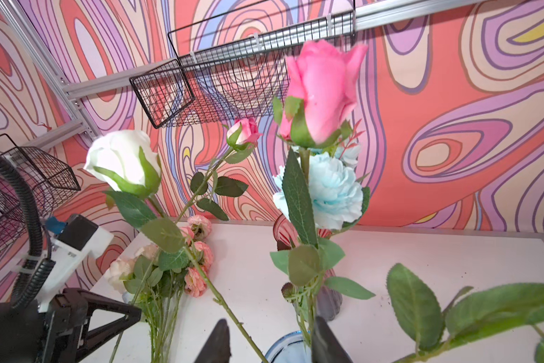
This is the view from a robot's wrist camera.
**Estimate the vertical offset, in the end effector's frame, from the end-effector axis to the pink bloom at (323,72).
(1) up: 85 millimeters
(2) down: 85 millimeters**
(1)

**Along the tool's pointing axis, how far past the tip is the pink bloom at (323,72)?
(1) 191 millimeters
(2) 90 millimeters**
(2)

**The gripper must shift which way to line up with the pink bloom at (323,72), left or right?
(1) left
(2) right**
(2)

